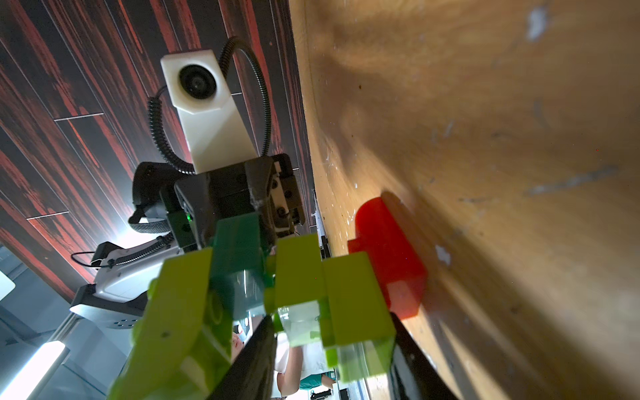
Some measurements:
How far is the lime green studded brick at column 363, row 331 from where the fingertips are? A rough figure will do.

0.03 m

